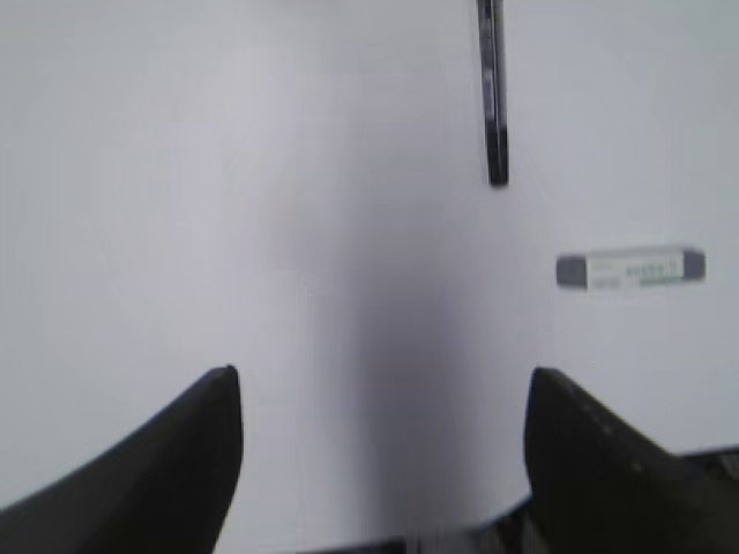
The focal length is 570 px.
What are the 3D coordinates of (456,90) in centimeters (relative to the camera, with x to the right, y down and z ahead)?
(3.8, -7.3, 25.1)

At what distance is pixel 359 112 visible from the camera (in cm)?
25.1

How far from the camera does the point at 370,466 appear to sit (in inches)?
11.04

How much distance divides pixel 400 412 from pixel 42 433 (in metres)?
0.169

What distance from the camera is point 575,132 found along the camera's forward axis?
0.842 ft

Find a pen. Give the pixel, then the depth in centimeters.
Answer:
(498, 92), 24.4 centimeters

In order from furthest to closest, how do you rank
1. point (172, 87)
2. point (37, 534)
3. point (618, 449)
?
point (172, 87) > point (618, 449) > point (37, 534)

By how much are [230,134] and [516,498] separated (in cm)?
22.5

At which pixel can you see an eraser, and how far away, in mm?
(628, 267), 259 mm

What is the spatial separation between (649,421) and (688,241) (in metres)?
0.091

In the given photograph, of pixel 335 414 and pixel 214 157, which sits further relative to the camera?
pixel 335 414

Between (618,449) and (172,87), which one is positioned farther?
(172,87)

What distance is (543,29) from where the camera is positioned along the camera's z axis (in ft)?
0.817

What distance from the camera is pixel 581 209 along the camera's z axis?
26.3 cm

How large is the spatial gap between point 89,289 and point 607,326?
0.241 meters

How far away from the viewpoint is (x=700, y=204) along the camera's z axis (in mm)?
265

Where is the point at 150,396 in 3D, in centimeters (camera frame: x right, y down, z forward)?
(-10.3, 6.6, 26.8)

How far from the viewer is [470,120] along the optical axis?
0.832ft

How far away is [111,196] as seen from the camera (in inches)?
9.90
